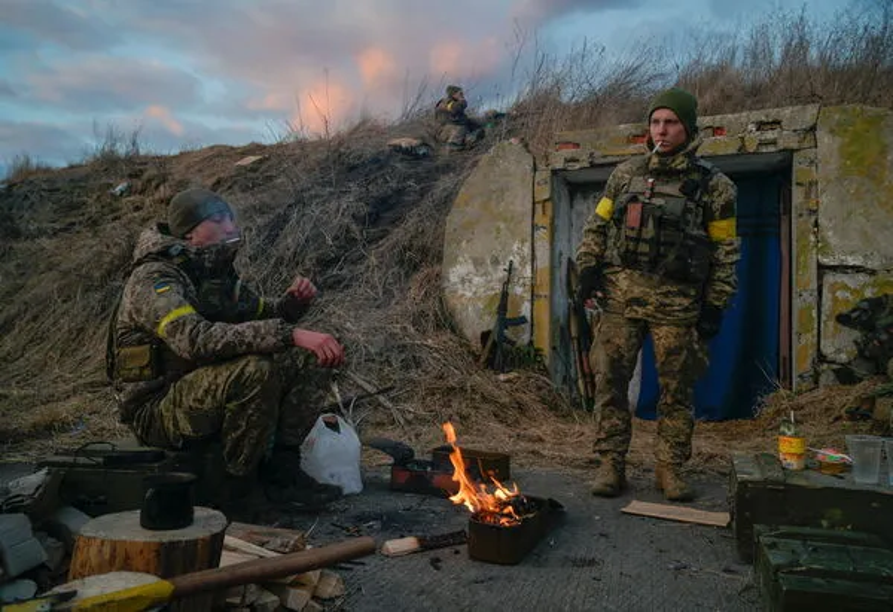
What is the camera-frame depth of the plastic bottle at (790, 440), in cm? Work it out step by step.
Opposite edges: (792, 410), (791, 470)
True size parallel to the image plane ~ 30.0 cm
Size in pixels = sqrt((792 - 791)**2 + (470 - 410)**2) = 60 px
Focal length ~ 710 px
Distance from the camera = focal length * true size / size in pixels = 710 * 30.0 / 60 = 355.0 cm
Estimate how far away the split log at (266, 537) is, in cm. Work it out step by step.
Opposite edges: (226, 532), (306, 543)
True size parallel to the image plane ~ 35.6 cm
Size in pixels = sqrt((306 - 226)**2 + (543 - 532)**2) = 81 px
Distance from the camera = focal length * true size / size in pixels = 710 * 35.6 / 81 = 312.0 cm
